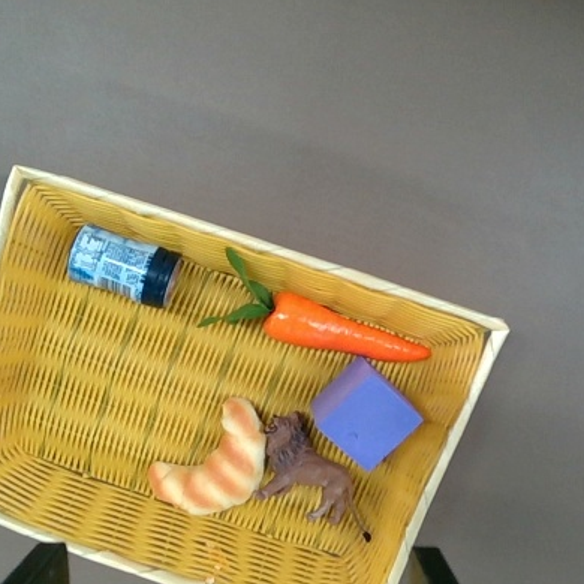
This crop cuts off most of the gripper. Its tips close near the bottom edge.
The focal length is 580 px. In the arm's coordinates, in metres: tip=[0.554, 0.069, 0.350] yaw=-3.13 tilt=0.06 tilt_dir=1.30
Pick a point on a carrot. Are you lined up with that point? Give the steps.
Carrot: pixel (298, 322)
Spot straight below the gripper: (273, 348)
Offset right in the picture: about 0.021 m
Offset up in the picture: about 0.027 m
Picture right, in the arm's axes = (cos(yaw), sin(yaw)) = (cos(-3.13), sin(-3.13)) = (-1.000, -0.012)
Picture up, in the arm's axes = (-sin(yaw), cos(yaw)) = (0.012, -1.000)
Move = offset right * picture right + offset up * picture up = 0.021 * (-1.000, -0.012) + 0.027 * (0.012, -1.000) = (-0.021, -0.027) m
Goal = tip + move = (0.554, 0.069) + (-0.021, -0.027) = (0.533, 0.042) m
Distance to move = sqrt((-0.021)^2 + (-0.027)^2) = 0.034 m
Lined up (within 0.02 m)? 0.034 >= 0.02, so no
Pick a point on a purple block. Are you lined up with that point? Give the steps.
Purple block: pixel (361, 412)
Spot straight below the gripper: (273, 348)
Offset right in the picture: about 0.070 m
Offset up in the picture: about -0.041 m
Picture right, in the arm's axes = (cos(yaw), sin(yaw)) = (cos(-3.13), sin(-3.13)) = (-1.000, -0.012)
Picture up, in the arm's axes = (-sin(yaw), cos(yaw)) = (0.012, -1.000)
Move = offset right * picture right + offset up * picture up = 0.070 * (-1.000, -0.012) + (-0.041) * (0.012, -1.000) = (-0.070, 0.040) m
Goal = tip + move = (0.554, 0.069) + (-0.070, 0.040) = (0.484, 0.109) m
Distance to move = sqrt((-0.070)^2 + 0.040^2) = 0.081 m
Lined up (within 0.02 m)? 0.081 >= 0.02, so no
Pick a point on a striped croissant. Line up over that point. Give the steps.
Striped croissant: pixel (217, 484)
Spot straight below the gripper: (273, 348)
Offset right in the picture: about -0.048 m
Offset up in the picture: about -0.111 m
Picture right, in the arm's axes = (cos(yaw), sin(yaw)) = (cos(-3.13), sin(-3.13)) = (-1.000, -0.012)
Picture up, in the arm's axes = (-sin(yaw), cos(yaw)) = (0.012, -1.000)
Move = offset right * picture right + offset up * picture up = -0.048 * (-1.000, -0.012) + (-0.111) * (0.012, -1.000) = (0.047, 0.112) m
Goal = tip + move = (0.554, 0.069) + (0.047, 0.112) = (0.601, 0.181) m
Distance to move = sqrt(0.047^2 + 0.112^2) = 0.121 m
Lined up before the move (within 0.02 m)? 0.121 >= 0.02, so no
